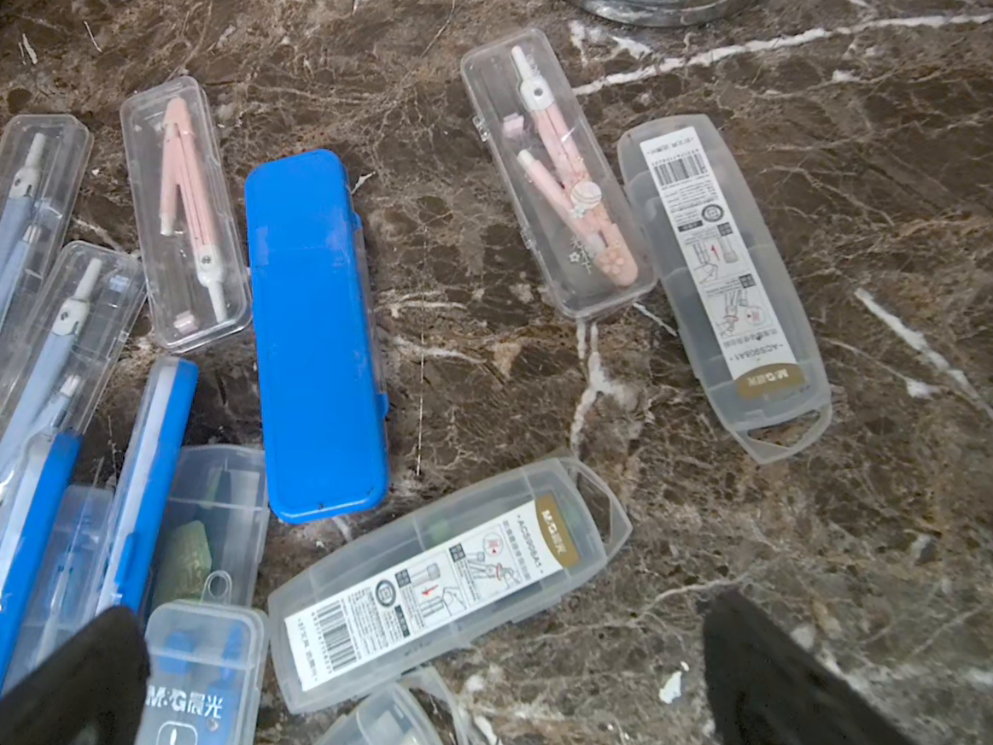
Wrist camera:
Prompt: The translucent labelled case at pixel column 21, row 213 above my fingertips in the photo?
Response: Yes.

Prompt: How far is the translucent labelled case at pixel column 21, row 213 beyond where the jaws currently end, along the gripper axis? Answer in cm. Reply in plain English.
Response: In the gripper's forward direction, the gap from the tips to the translucent labelled case at pixel column 21, row 213 measures 22.3 cm.

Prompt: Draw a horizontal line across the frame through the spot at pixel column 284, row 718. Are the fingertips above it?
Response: Yes.

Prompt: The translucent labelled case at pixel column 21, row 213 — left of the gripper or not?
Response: yes

